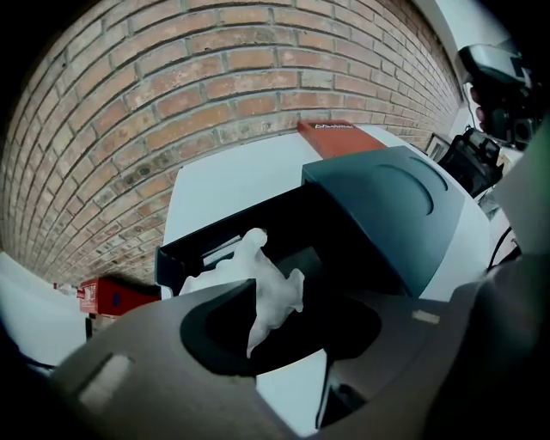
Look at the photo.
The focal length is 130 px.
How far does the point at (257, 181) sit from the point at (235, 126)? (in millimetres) Just about 195 mm.
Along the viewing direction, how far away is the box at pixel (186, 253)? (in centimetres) Estimated at 12.7 cm.
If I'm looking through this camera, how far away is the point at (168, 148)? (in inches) Roughly 10.0 in from the viewpoint.
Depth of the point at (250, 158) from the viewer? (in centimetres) 29.1 cm, roughly.
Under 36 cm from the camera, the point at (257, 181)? yep
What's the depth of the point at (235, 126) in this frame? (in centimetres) The camera is 29.3 cm from the point at (235, 126).
